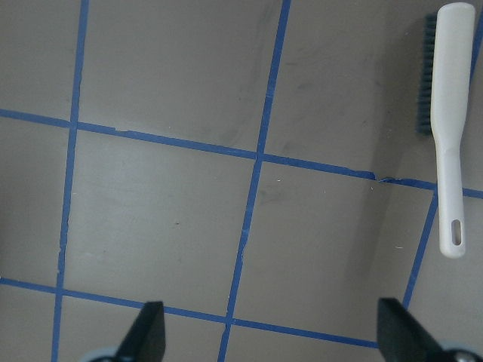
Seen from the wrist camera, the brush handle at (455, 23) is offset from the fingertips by 8 inches right.
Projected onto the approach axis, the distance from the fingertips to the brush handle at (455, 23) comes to 9 inches.
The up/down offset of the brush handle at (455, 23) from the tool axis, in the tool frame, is 8 inches up.
